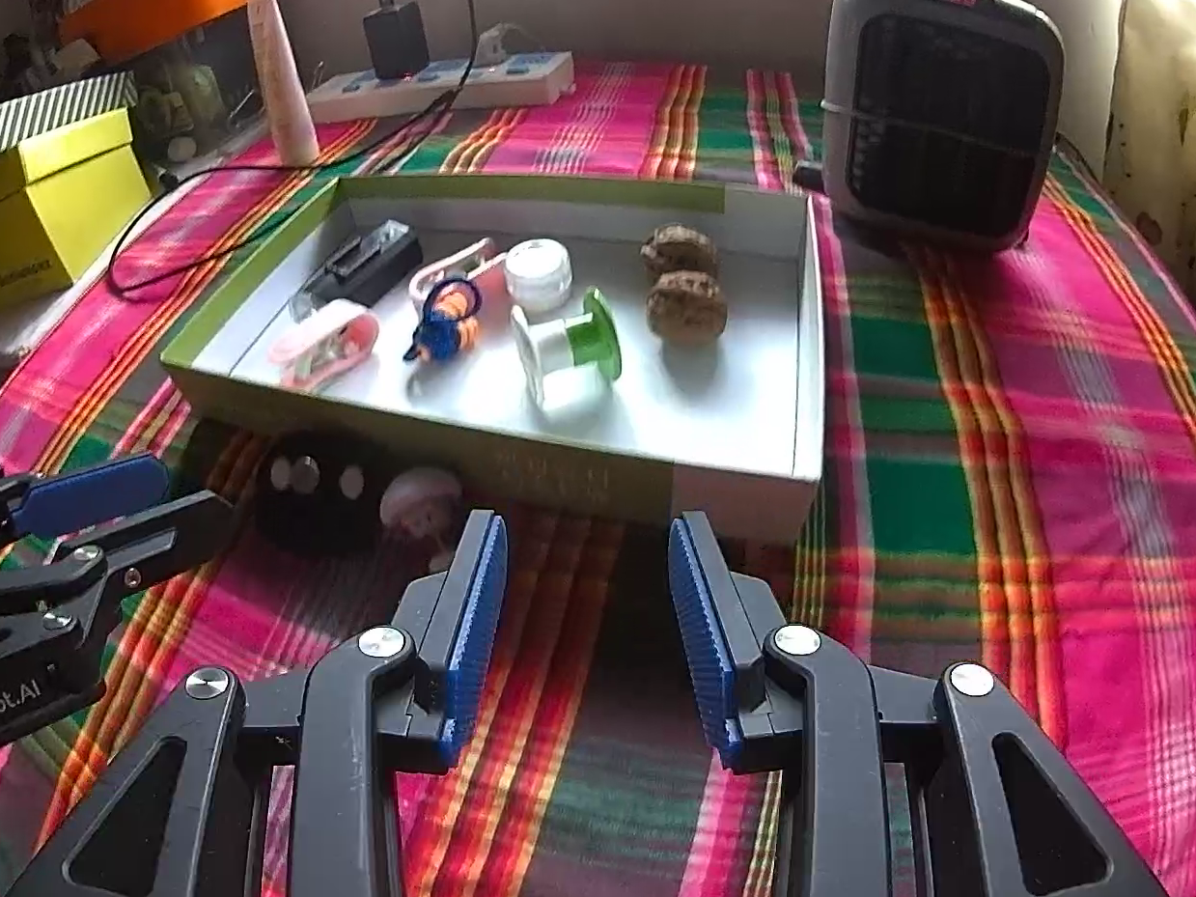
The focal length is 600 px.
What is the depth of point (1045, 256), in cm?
25.4
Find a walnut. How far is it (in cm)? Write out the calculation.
Position in the image: (684, 309)
Opposite edges: (647, 307), (727, 307)
Apparent size = 727 - 647 = 80 px
Physical size ≈ 3.0 cm
Distance from the camera = focal length * physical size / apparent size = 600 * 3.0 / 80 = 22.5 cm
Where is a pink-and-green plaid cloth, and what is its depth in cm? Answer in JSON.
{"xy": [1049, 496], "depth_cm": 15.7}
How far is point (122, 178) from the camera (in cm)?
39.6
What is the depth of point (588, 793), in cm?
12.0
